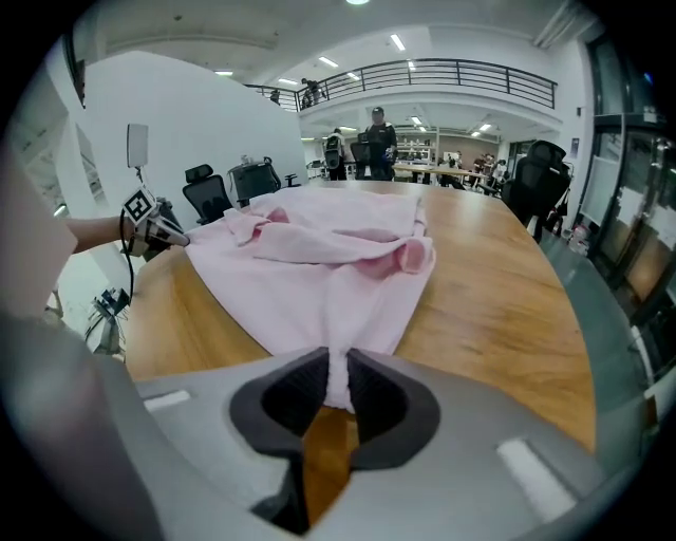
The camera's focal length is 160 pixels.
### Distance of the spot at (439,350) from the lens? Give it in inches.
Roughly 4.4 inches.

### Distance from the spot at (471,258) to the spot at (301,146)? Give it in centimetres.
Estimated: 457.3 centimetres.

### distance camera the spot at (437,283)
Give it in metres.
0.166 metres from the camera.

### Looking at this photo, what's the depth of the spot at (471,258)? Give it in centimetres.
Somewhere near 19.5 centimetres.

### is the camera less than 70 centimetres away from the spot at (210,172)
no

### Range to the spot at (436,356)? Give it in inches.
It's roughly 4.2 inches from the lens.

